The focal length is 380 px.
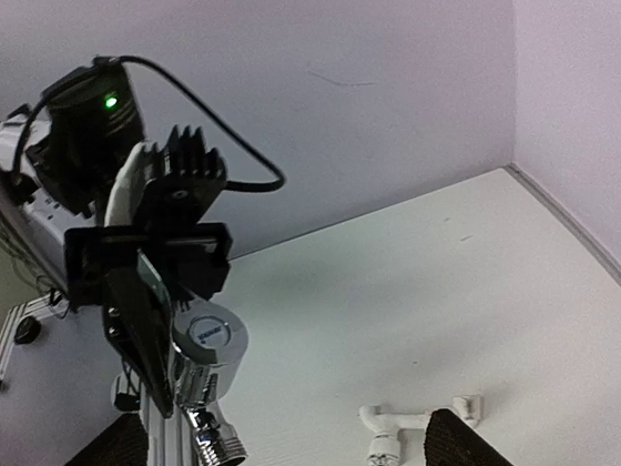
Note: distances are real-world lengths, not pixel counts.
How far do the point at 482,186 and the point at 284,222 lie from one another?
42.0cm

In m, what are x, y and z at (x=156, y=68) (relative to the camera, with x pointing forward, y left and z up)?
(0.532, 0.239, 0.262)

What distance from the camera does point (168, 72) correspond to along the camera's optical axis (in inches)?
21.32

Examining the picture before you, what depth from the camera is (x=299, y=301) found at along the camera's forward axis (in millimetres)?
639

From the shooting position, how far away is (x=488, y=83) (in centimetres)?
66.9

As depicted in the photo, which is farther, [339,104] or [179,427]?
[339,104]

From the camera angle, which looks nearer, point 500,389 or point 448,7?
point 500,389

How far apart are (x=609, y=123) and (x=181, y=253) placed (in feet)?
2.13

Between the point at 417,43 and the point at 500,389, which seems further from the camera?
the point at 417,43

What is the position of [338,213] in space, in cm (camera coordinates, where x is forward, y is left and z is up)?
(77.3, -5.7, 3.9)

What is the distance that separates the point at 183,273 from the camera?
0.660 feet

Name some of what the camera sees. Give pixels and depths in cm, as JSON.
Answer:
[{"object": "faucet", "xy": [203, 373], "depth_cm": 12.8}, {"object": "pipe", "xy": [388, 423], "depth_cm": 42.3}]

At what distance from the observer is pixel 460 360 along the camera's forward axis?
1.594ft

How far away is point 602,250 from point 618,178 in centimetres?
13.5

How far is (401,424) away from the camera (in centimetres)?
42.0

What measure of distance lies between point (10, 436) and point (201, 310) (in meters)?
0.75

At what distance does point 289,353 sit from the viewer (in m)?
0.56

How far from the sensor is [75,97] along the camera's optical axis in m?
0.19
